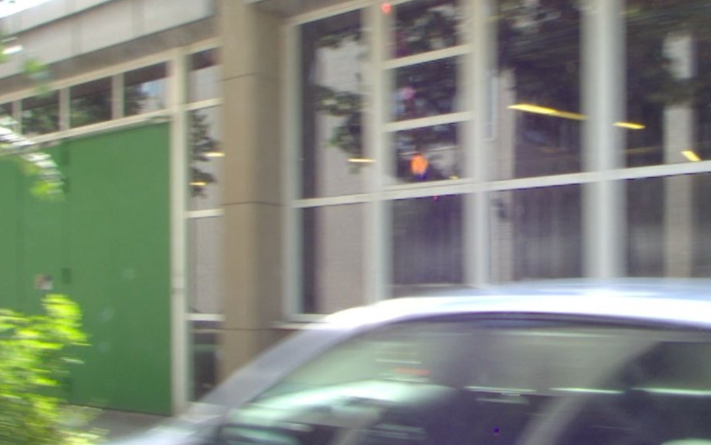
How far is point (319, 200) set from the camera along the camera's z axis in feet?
26.8

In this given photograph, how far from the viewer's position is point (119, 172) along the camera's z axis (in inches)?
408

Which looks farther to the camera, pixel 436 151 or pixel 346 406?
pixel 436 151

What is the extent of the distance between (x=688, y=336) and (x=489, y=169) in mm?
5133

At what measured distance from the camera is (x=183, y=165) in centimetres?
955

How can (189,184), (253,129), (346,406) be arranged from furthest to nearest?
(189,184)
(253,129)
(346,406)

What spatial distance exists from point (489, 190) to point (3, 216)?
8.16 metres

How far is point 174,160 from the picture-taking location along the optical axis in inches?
379

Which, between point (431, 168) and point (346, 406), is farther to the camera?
point (431, 168)

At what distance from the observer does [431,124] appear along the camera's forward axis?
7328mm

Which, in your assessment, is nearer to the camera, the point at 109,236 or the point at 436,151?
the point at 109,236

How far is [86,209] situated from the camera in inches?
424

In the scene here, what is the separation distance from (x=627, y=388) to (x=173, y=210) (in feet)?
24.2

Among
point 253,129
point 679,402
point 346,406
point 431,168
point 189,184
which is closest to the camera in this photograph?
point 679,402

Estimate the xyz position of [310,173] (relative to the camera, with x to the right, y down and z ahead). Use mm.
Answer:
(-455, -492, 8636)

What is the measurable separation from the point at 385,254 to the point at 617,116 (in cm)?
258

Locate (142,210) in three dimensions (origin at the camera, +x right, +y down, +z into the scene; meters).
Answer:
(-2.58, -0.11, 10.03)

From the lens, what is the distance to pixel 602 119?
20.2 feet

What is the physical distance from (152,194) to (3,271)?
3.62 meters

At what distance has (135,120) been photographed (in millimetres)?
10180

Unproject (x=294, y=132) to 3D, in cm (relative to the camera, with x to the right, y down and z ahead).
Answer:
(-60, -89, 845)

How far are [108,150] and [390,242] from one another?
4651 millimetres

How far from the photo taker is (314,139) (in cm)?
864
